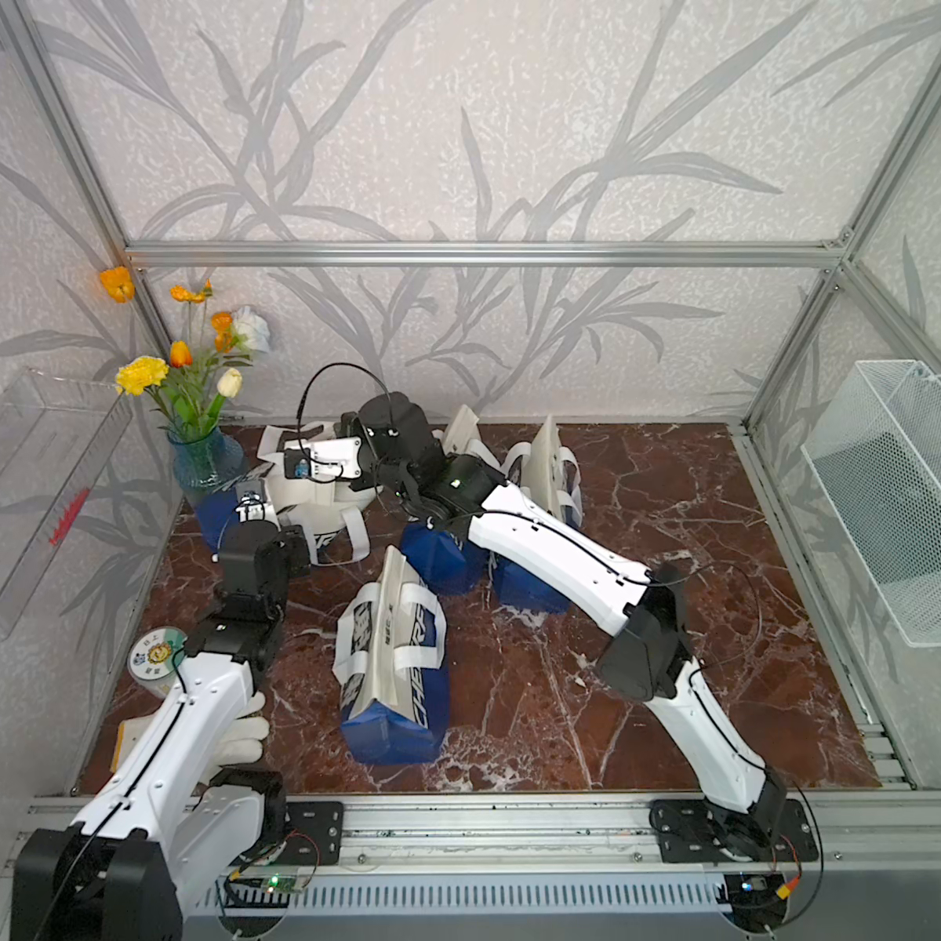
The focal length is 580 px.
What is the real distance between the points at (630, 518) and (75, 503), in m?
0.876
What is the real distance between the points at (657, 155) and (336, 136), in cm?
47.9
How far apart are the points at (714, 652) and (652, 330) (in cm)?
59.3
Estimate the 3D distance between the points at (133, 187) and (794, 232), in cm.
106.2
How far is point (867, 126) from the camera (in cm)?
83.5
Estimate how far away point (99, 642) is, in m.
0.925
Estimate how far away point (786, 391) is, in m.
1.162
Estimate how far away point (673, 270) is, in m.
1.011
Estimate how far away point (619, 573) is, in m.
0.558
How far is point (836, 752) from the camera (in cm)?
81.8
